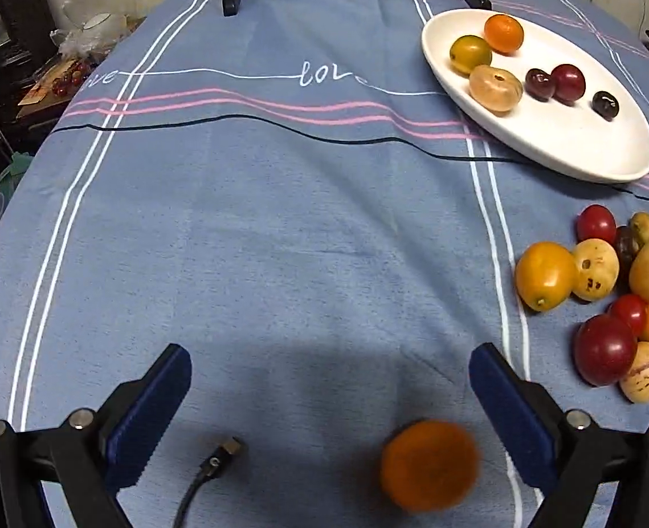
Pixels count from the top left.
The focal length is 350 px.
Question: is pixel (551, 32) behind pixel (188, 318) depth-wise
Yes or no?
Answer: yes

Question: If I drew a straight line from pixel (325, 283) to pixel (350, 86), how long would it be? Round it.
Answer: My estimate is 17 cm.

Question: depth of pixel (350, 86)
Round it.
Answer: I'd estimate 26 cm.

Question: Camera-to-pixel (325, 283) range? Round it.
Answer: Roughly 19 cm.

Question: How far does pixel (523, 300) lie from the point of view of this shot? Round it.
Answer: That's 18 cm.

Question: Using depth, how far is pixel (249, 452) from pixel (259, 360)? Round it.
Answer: Roughly 5 cm in a straight line.

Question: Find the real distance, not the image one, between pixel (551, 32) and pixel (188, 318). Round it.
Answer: Best guess: 47 cm.

